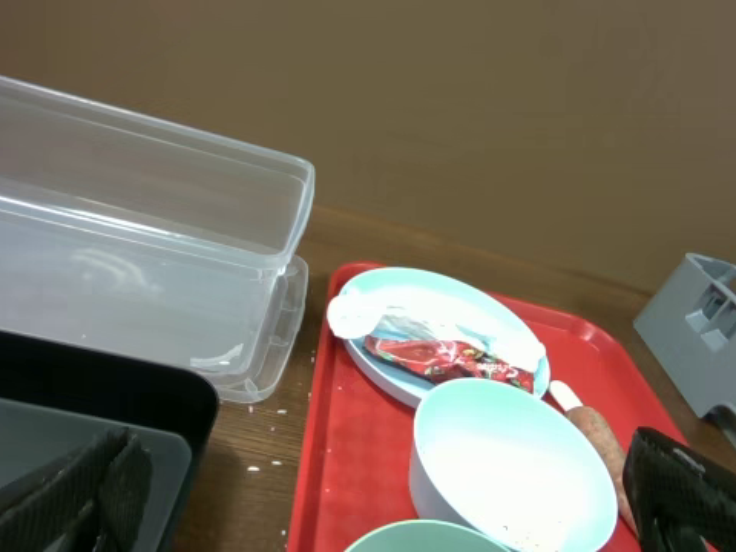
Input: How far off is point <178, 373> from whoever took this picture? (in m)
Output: Around 0.271 m
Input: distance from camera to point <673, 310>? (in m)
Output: Around 0.517 m
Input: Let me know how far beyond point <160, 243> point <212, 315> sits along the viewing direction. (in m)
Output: Around 0.084 m
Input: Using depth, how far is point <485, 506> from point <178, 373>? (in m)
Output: Around 0.191 m
